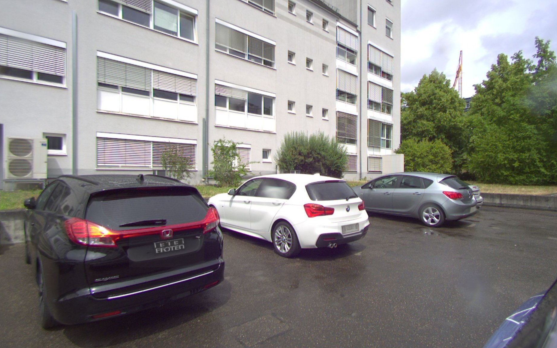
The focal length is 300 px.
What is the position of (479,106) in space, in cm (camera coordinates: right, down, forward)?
(2258, -737, 3361)

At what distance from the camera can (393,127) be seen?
2791 cm

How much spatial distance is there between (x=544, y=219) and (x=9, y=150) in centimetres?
1694

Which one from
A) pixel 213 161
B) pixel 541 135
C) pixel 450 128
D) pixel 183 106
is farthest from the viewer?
pixel 450 128

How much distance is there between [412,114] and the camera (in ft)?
114

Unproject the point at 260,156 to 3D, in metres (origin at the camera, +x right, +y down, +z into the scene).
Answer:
(-1.01, -0.98, 17.15)

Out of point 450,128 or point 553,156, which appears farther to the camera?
point 450,128

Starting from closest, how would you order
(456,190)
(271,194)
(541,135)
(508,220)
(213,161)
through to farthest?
(271,194) → (456,190) → (508,220) → (213,161) → (541,135)

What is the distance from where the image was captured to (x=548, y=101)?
18635 millimetres

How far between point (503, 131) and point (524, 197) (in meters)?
9.55

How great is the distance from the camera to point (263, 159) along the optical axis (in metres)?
17.6

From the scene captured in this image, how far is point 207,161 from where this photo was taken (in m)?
14.9

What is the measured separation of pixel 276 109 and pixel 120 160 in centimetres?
917

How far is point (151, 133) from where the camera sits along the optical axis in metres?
13.0

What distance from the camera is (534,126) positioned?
17.1m

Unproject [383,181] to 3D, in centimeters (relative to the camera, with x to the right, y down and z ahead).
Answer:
(340, 22, 963)

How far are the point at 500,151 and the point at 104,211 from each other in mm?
22774

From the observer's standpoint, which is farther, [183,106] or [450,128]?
[450,128]

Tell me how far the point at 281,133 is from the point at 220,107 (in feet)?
14.1

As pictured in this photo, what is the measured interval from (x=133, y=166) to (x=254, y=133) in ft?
21.7

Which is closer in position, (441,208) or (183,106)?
(441,208)

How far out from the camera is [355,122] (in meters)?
24.0

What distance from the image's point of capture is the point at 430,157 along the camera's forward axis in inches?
861
